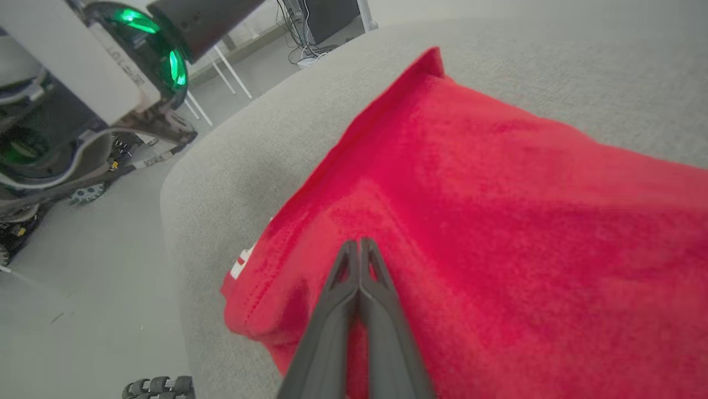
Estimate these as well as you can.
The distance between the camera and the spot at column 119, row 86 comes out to 9.7 centimetres.
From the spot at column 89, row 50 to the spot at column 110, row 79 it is 1.0 centimetres.
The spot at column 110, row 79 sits 9.5 centimetres from the camera.
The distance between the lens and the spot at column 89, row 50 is 9.0 centimetres.
